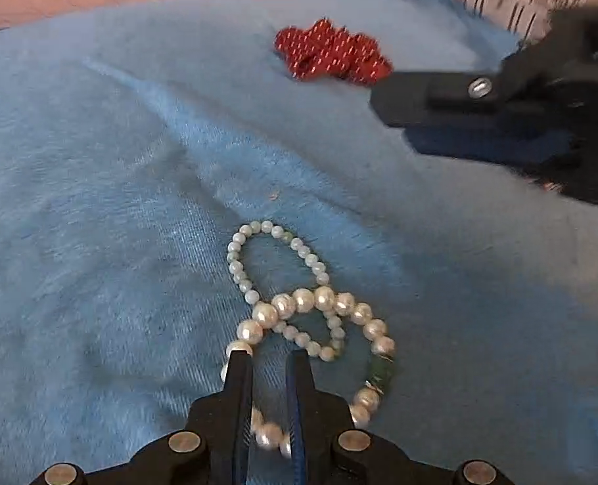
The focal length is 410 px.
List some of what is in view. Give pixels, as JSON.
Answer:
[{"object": "small-bead bracelet", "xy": [274, 273]}, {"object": "big-pearl bracelet", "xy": [326, 345]}]

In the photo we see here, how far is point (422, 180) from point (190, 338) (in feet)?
0.567

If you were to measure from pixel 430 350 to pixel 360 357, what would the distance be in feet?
0.108

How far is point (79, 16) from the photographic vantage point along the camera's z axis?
35.9cm

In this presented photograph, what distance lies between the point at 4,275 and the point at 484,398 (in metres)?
0.222

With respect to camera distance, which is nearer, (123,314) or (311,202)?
(123,314)

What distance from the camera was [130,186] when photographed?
19.8cm

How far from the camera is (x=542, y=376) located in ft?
0.537

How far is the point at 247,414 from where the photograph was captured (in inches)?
3.52

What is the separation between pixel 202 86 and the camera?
0.891ft

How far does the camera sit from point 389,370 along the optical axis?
0.156m

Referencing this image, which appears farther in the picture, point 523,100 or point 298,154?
point 298,154

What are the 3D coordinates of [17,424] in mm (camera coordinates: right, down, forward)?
(-103, 67, 111)

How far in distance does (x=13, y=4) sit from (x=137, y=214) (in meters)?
0.421

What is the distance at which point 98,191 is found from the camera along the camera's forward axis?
0.625ft

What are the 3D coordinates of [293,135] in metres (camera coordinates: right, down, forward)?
(-0.003, -0.068, 0.250)

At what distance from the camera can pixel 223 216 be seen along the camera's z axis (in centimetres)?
19.6

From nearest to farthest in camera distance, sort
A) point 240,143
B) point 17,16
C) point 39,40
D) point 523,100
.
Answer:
1. point 523,100
2. point 240,143
3. point 39,40
4. point 17,16
